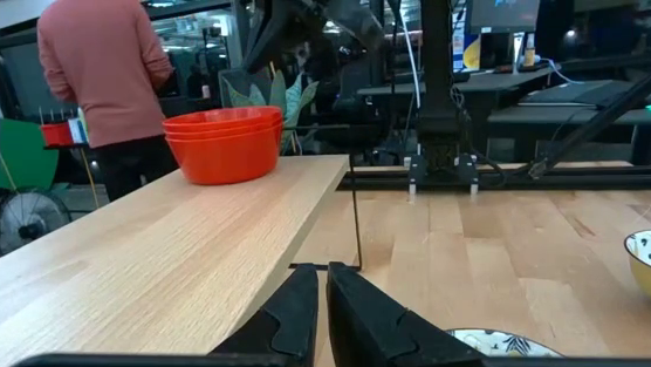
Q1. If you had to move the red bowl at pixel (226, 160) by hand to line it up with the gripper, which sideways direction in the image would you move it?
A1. right

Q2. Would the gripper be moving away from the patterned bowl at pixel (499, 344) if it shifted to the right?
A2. No

